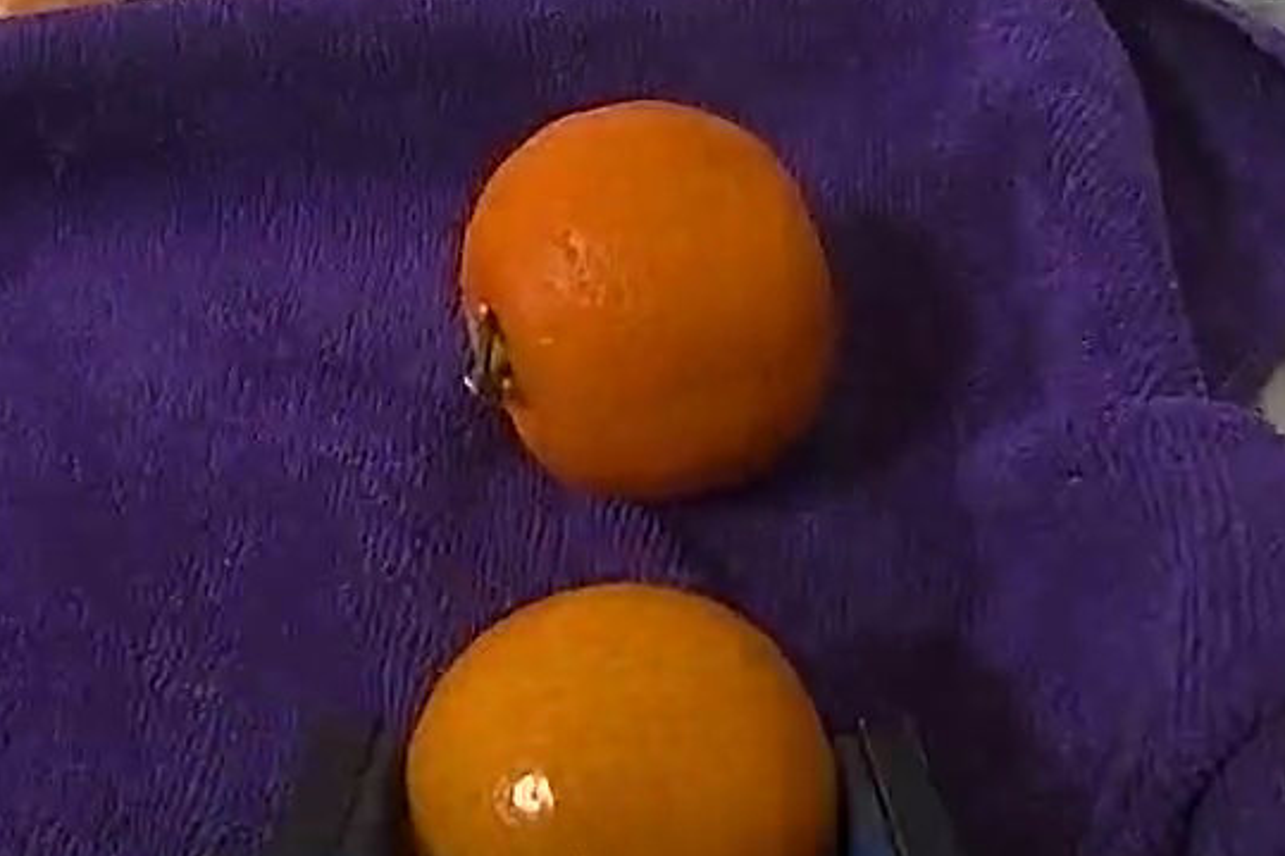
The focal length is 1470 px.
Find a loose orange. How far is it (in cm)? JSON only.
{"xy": [649, 294], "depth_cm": 14.1}
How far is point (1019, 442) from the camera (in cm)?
13.7
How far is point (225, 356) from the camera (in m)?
0.19
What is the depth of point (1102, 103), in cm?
15.7
